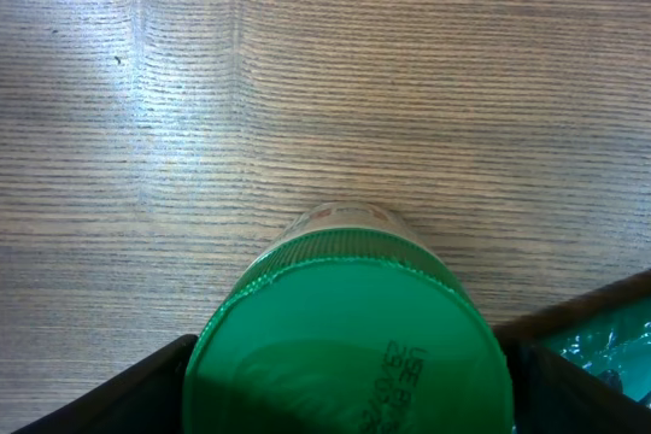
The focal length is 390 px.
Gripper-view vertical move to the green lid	Up.
